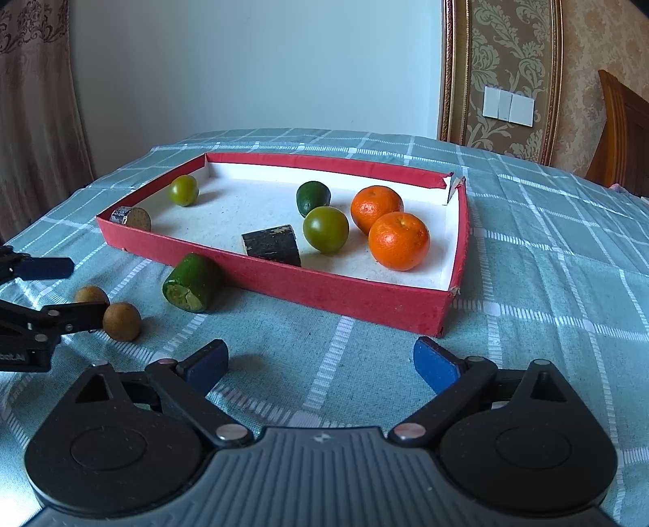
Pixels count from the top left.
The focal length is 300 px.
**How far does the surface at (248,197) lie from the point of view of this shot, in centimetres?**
roughly 32.1 centimetres

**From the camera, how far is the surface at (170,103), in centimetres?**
roughly 79.6 centimetres

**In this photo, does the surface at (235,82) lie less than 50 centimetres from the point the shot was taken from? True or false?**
false

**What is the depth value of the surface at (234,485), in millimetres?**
roughly 40 millimetres

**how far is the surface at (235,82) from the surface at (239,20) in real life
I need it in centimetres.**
roughly 20.5 centimetres

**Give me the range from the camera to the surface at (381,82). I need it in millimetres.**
roughly 732 millimetres

